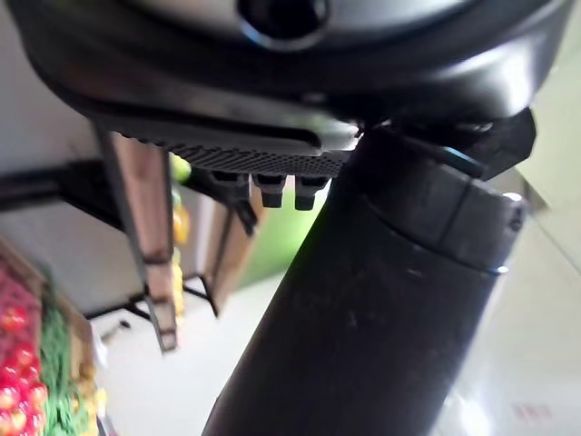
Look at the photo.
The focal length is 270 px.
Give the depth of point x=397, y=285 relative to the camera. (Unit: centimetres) Estimated at 5.4 centimetres.
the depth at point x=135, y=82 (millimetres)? Depth: 48 millimetres.
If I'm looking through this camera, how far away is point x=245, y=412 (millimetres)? Estimated at 61 millimetres.
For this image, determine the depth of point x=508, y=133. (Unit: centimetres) Point x=508, y=133 sits about 5.9 centimetres away.
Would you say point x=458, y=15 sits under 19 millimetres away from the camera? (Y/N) N
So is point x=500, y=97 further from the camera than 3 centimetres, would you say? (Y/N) Y
